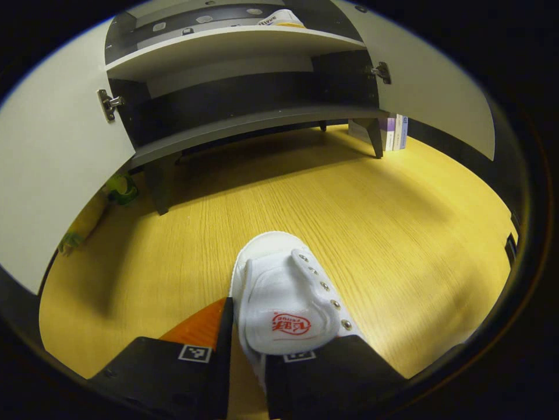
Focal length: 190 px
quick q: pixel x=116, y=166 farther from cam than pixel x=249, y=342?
yes
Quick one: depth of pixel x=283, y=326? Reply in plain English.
It's 10.3 centimeters away.
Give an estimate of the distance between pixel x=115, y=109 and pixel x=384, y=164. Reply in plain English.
They're about 47.9 centimeters apart.
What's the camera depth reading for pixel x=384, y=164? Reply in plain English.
It's roughly 33.6 centimeters from the lens.
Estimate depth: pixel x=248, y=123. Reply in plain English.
I'd say 21.8 centimeters.
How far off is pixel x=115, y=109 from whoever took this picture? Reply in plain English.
That's 13.6 centimeters.
